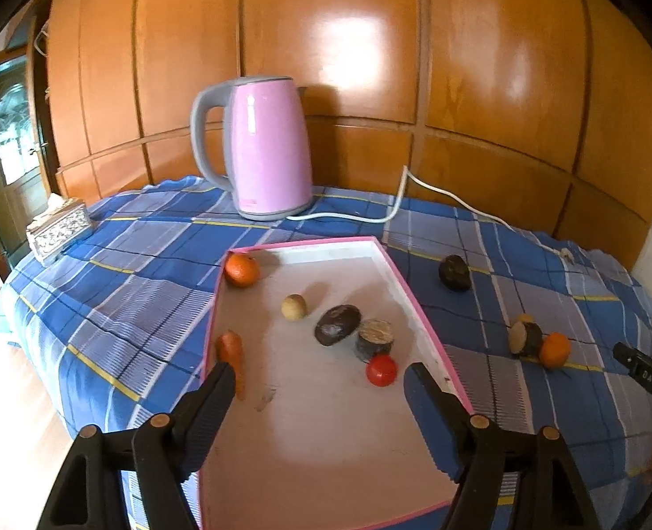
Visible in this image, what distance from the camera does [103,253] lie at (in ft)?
1.327

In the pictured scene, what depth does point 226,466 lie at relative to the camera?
14.5cm

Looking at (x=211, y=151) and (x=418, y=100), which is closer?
(x=418, y=100)

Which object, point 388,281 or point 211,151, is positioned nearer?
point 388,281

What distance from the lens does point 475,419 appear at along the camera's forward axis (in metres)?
0.066

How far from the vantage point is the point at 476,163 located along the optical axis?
0.484m

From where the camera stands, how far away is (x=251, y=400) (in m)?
0.192

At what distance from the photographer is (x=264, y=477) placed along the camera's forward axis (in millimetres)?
141

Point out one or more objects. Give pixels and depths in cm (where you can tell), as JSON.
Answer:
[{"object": "pink kettle", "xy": [268, 147], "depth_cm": 39.3}, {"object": "red tomato", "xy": [381, 370], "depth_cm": 19.6}, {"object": "pink-rimmed tray", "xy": [387, 292], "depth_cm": 30.1}, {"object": "patterned tissue box", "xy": [58, 231]}, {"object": "small yellowish fruit", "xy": [293, 306], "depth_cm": 25.5}, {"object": "dark fruit", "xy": [455, 273], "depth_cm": 31.2}]

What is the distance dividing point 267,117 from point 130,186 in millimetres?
712

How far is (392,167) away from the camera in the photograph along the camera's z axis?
547 mm

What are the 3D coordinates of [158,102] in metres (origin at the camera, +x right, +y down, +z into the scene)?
(-0.466, -0.481, 0.566)

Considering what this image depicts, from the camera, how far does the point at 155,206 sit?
1.852ft

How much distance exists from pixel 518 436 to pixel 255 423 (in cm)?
18.0

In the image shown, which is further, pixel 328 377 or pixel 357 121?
pixel 357 121

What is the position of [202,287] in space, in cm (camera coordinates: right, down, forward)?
(-15.4, 2.6, 31.4)

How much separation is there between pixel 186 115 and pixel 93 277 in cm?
49.2

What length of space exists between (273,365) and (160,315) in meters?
0.157
